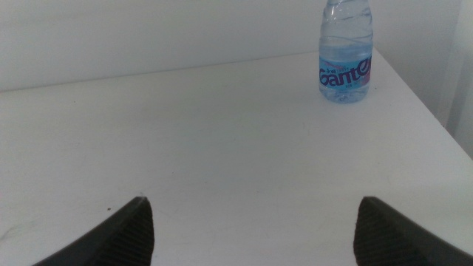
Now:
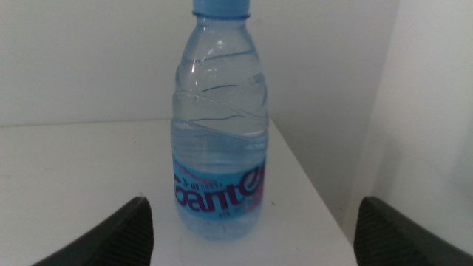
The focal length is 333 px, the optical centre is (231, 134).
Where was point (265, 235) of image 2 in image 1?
[372, 100]
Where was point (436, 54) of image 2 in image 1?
out of view
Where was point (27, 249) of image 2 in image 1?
[248, 110]
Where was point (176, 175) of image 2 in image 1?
[322, 69]
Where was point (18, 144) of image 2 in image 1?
[216, 71]
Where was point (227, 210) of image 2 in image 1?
[350, 83]
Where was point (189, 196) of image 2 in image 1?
[330, 78]
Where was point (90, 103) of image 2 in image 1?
[249, 45]
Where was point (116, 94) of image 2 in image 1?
[265, 38]
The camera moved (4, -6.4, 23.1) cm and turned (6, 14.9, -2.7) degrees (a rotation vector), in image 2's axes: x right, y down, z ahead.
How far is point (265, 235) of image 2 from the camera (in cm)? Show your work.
Match in image 1: (372, 100)
Lens distortion: small
Without the rotation = (372, 100) rotated by (-6, -14.9, 2.7) degrees = (278, 141)
Disparity in y = 141 - 235 = -94 px
Pixels from centre = 141 - 134 = 7 px
Depth = (focal length · move down - pixels from centre · move ahead) / disparity = (333 · (-6.4) - 7 · 23.1) / (-94) = (-2131.2 - 161.7) / (-94) = -2292.9 / (-94) = 24.4 cm
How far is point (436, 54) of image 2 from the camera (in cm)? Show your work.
Match in image 1: out of view, so can't triangulate
Estimated depth ≈ 34.9 cm
